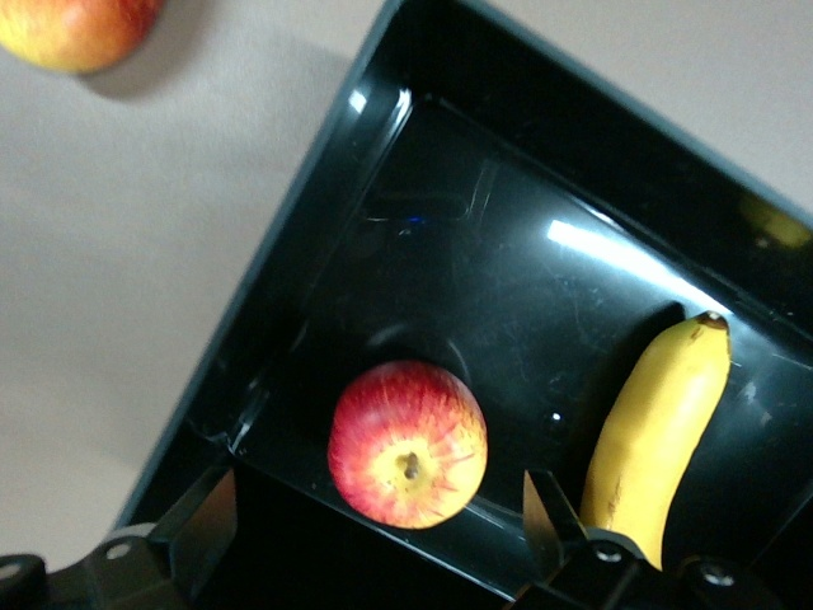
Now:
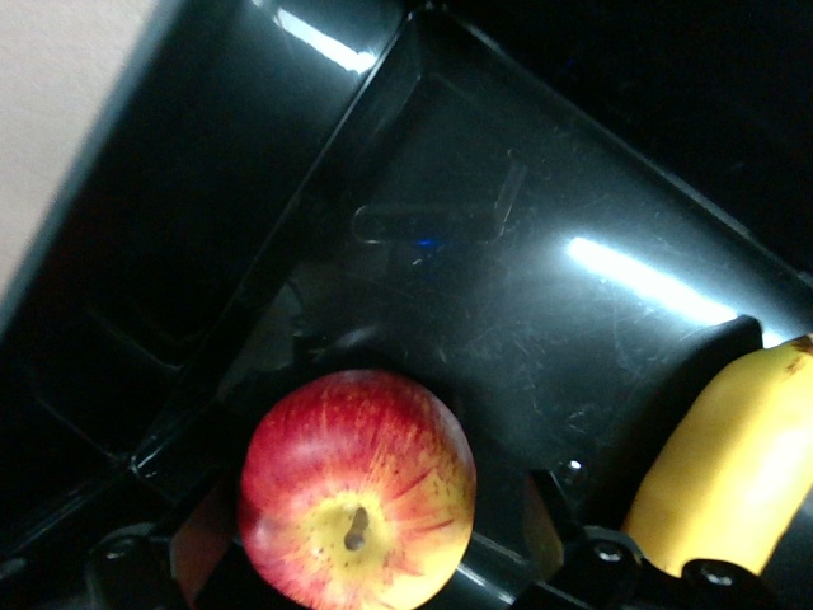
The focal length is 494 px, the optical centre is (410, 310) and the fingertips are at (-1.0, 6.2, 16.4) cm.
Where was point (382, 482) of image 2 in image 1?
[427, 432]
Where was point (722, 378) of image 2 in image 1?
[653, 345]
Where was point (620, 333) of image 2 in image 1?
[580, 319]
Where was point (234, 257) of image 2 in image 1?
[300, 287]
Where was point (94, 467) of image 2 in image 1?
[200, 450]
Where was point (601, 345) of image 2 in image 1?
[567, 328]
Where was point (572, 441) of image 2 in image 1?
[552, 400]
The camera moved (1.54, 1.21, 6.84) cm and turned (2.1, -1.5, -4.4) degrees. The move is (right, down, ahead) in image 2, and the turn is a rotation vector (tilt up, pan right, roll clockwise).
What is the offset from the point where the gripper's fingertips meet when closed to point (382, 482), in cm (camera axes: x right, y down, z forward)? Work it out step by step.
Same point in image 1: (427, 432)
Lens distortion: small
With the camera's turn undone = (427, 432) rotated by (-2.1, 1.5, 4.4) degrees = (430, 453)
Parallax in x = 430 - 382 = 48 px
Pixels from centre = 430 - 410 = 20 px
Depth = (focal length * move right - pixels from centre * move ahead) / parallax = (494 * 1.54 - 20 * 6.84) / 48 = (760.76 - 136.8) / 48 = 623.96 / 48 = 13.0 cm
Right of the camera = (x - centre x) * depth / focal length = (382 - 410) * 13.0 / 494 = -0.7 cm
Down from the camera = (y - centre y) * depth / focal length = (482 - 310) * 13.0 / 494 = 4.5 cm
From the fingertips = (right, down, depth) - fingertips = (-0.7, 4.5, 13.0) - (-1.0, 6.2, 16.4) = (0.3, -1.7, -3.4) cm
Is that point where the fingertips would close? no
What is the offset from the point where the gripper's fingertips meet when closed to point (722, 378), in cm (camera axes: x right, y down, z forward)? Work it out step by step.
Same point in image 1: (653, 345)
Lens distortion: small
With the camera's turn undone = (653, 345) rotated by (-2.1, 1.5, 4.4) degrees = (666, 383)
Parallax in x = 666 - 722 = -56 px
Pixels from centre = 666 - 410 = 256 px
Depth = (focal length * move right - pixels from centre * move ahead) / parallax = (494 * 1.54 - 256 * 6.84) / (-56) = (760.76 - 1751.04) / (-56) = -990.28 / (-56) = 17.7 cm
Right of the camera = (x - centre x) * depth / focal length = (722 - 410) * 17.7 / 494 = 11.2 cm
Down from the camera = (y - centre y) * depth / focal length = (378 - 310) * 17.7 / 494 = 2.4 cm
From the fingertips = (right, down, depth) - fingertips = (11.2, 2.4, 17.7) - (-1.0, 6.2, 16.4) = (12.2, -3.8, 1.3) cm
Is that point where the fingertips would close? no
